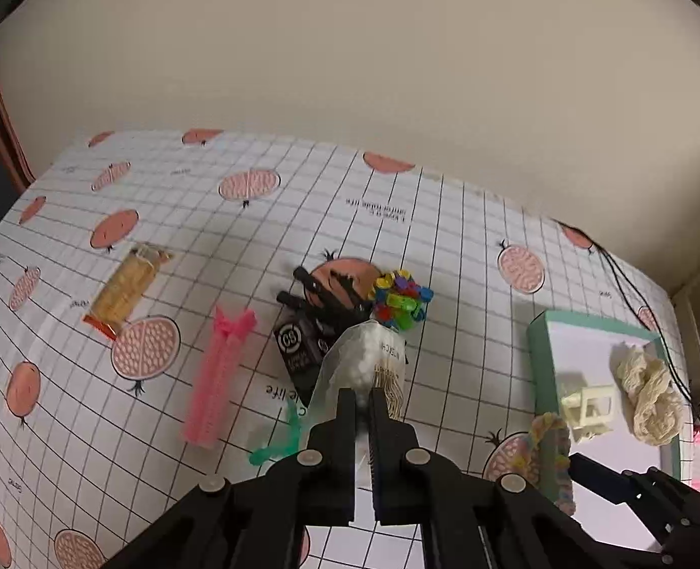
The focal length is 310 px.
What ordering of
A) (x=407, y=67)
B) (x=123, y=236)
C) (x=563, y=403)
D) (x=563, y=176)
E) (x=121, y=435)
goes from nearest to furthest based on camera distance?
(x=121, y=435), (x=563, y=403), (x=123, y=236), (x=407, y=67), (x=563, y=176)

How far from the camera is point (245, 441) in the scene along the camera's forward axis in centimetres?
18.7

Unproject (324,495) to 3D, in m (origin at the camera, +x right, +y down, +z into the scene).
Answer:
(-0.007, 0.052, 0.064)

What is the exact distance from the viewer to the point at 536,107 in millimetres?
300

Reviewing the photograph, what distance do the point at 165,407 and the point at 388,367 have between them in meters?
0.178

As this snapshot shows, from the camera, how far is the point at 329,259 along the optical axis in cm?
28.3

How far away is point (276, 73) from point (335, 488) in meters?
0.470

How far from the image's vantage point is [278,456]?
18.0cm

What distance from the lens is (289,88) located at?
1.219 feet

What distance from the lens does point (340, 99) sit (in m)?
0.371

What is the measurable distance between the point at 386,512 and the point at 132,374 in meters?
0.236

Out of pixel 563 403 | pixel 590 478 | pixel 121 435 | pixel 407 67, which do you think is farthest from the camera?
pixel 407 67

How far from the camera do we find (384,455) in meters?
0.077

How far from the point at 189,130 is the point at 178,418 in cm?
44.0

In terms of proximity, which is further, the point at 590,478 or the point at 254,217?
the point at 254,217

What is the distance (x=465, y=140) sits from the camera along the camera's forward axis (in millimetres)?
369

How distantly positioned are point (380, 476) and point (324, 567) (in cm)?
15.3

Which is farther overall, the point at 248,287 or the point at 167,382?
the point at 248,287

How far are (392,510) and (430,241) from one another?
27.7 centimetres

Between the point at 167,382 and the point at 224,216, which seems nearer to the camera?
the point at 167,382

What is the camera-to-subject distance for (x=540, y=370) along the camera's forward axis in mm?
224

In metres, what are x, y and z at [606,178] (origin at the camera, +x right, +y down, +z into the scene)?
(0.374, -0.172, 0.322)

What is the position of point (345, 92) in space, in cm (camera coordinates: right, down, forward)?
(-0.7, -26.2, 36.3)
